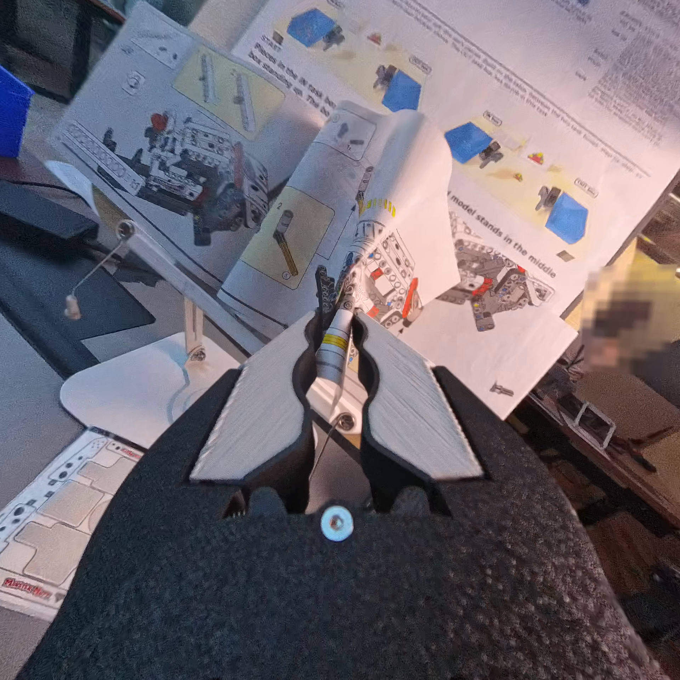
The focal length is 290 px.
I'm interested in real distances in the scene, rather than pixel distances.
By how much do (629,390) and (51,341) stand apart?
6.132 ft

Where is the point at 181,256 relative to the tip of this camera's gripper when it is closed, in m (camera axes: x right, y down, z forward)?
(-0.104, -0.041, 0.035)

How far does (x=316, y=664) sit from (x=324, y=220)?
164 mm

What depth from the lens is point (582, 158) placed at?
18.2cm

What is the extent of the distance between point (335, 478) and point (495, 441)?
31.0 cm

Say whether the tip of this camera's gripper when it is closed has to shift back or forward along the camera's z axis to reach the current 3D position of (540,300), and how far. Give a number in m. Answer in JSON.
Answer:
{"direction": "forward", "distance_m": 0.026}

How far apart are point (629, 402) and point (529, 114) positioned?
1.67 m

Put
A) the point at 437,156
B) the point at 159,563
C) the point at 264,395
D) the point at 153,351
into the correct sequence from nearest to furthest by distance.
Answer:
the point at 159,563 → the point at 264,395 → the point at 437,156 → the point at 153,351

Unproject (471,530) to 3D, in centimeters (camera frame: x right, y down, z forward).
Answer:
(2.4, 3.4, 5.1)

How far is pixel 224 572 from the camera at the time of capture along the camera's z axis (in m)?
0.05

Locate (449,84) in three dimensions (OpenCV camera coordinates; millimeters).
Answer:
(72, -169, 188)

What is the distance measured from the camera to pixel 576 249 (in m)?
0.18

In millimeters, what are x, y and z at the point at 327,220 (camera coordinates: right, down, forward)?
(-7, -67, 159)

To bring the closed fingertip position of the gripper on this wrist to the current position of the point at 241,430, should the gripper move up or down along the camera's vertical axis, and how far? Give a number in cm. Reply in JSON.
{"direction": "down", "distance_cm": 3.8}

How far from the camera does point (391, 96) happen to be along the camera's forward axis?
0.623 feet

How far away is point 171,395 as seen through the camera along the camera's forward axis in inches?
11.73

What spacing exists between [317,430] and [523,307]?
0.28 meters

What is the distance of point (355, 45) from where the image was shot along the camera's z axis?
193mm

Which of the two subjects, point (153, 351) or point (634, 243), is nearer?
point (634, 243)

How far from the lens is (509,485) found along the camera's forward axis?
0.06 meters

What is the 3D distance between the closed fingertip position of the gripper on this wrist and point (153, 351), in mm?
273

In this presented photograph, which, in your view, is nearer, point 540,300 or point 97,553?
point 97,553

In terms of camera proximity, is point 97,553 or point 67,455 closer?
point 97,553

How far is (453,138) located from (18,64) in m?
3.95

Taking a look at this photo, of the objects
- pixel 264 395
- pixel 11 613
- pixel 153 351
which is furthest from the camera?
pixel 153 351

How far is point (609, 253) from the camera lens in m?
0.18

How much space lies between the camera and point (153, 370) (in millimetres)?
306
